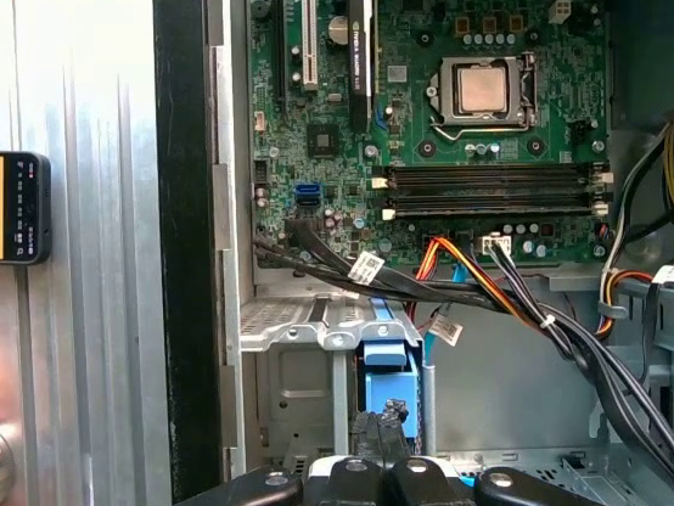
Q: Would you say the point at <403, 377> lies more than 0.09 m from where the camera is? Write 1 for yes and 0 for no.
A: 1
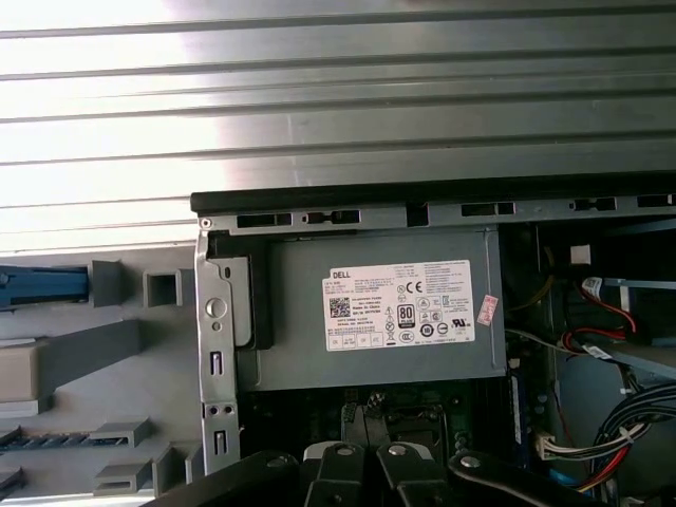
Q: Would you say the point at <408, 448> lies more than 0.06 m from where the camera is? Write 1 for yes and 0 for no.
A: 1
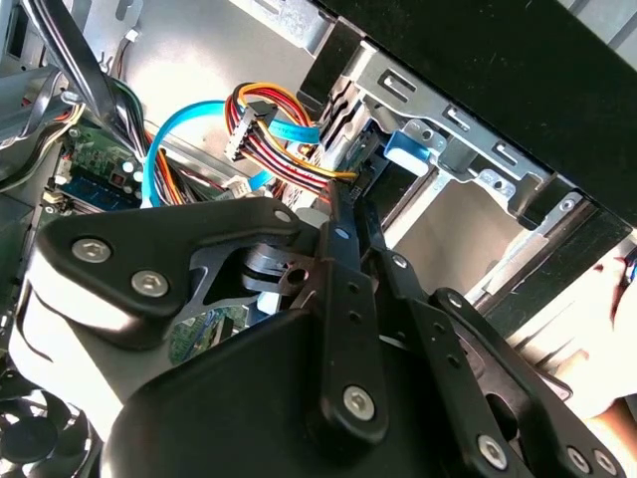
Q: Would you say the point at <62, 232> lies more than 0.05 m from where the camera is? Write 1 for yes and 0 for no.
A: 1
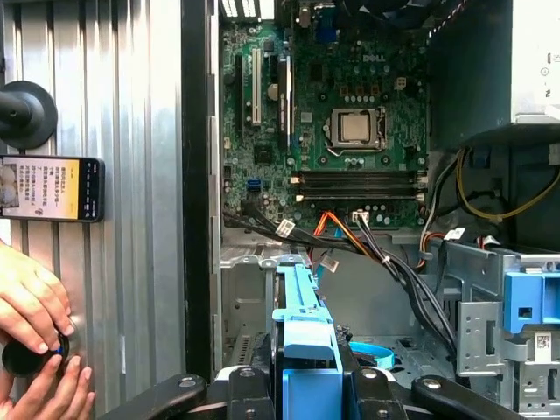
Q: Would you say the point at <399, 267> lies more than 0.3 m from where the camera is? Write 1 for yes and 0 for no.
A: 1
